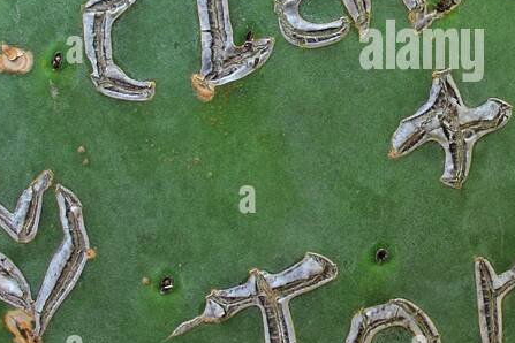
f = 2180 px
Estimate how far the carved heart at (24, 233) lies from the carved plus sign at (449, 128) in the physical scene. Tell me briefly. approx 11.0 cm
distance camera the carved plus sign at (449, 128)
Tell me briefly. Close to 54.7 cm.
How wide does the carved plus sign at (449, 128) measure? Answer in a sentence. It's about 3.2 cm across.
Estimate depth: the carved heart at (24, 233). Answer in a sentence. I'd say 54.7 cm.
